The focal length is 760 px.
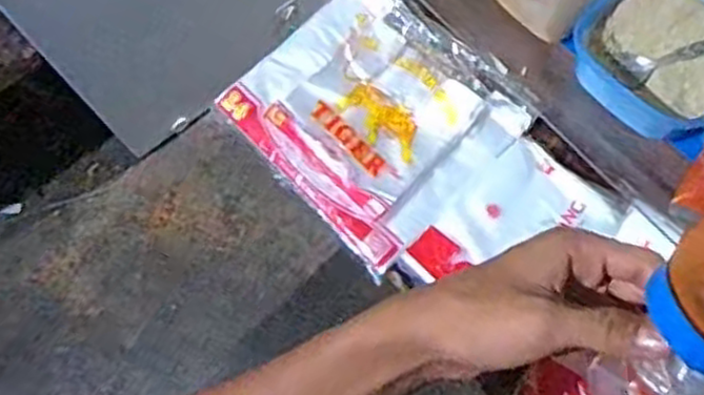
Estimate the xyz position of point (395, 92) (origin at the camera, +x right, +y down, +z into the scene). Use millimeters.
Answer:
(44, -106, 760)

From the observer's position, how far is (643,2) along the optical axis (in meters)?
0.571

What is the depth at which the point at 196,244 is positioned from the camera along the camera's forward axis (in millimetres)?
1680

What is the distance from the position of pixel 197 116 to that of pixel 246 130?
38.54 inches

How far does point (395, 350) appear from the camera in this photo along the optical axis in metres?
0.402

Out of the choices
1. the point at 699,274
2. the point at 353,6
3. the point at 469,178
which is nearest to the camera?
the point at 699,274

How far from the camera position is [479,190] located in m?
0.715

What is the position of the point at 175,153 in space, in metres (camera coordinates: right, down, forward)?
(-0.393, -0.101, 1.714)

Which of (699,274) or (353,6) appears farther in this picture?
(353,6)

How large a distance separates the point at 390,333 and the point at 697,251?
0.508 feet

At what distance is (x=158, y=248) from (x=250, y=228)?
207 millimetres

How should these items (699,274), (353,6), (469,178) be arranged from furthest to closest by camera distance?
(353,6)
(469,178)
(699,274)

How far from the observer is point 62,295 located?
1.662m

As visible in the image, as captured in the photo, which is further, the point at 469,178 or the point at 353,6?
the point at 353,6

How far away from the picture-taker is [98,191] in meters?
1.704

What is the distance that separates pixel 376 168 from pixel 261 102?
5.62 inches

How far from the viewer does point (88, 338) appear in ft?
5.400

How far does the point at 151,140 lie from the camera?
168.1 cm

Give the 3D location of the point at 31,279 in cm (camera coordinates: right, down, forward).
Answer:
(-67.8, 17.0, 166.6)

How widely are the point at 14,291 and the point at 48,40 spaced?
65.2 centimetres

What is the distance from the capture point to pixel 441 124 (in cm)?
73.0

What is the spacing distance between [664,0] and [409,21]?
0.279m
